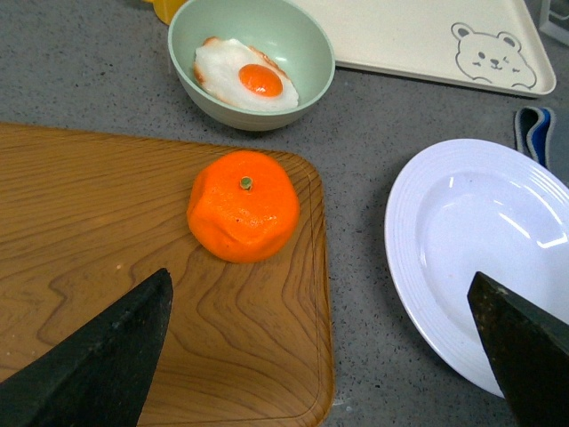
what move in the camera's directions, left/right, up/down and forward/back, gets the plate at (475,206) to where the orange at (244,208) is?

Left 0.198 m; down 0.005 m; back 0.110 m.

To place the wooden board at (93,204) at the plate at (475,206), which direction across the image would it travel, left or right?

Right.

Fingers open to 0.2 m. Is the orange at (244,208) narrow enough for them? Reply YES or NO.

YES.

